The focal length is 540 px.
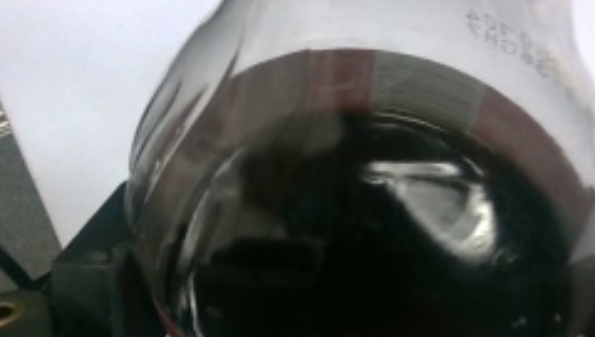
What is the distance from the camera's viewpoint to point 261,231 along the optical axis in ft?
0.233

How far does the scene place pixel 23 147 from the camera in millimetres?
292

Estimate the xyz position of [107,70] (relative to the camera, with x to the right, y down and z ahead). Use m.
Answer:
(-0.114, -0.059, 0.325)

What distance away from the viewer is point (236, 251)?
0.072m

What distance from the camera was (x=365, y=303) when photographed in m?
0.069

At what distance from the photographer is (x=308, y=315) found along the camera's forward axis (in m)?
0.069

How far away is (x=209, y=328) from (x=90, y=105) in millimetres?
264

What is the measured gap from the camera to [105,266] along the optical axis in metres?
0.072

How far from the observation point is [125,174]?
27.1 centimetres

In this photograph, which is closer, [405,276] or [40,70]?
[405,276]

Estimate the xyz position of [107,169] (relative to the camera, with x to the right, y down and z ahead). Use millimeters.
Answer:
(-97, 1, 275)

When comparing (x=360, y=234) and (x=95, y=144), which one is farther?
(x=95, y=144)

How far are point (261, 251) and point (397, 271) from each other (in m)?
0.018

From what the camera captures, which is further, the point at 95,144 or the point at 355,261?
the point at 95,144

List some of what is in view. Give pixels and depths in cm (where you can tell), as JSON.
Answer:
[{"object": "bottle", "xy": [368, 283], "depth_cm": 6.9}, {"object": "clear shoulder", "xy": [511, 33]}]

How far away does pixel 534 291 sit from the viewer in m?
0.071

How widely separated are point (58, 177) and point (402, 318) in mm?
248
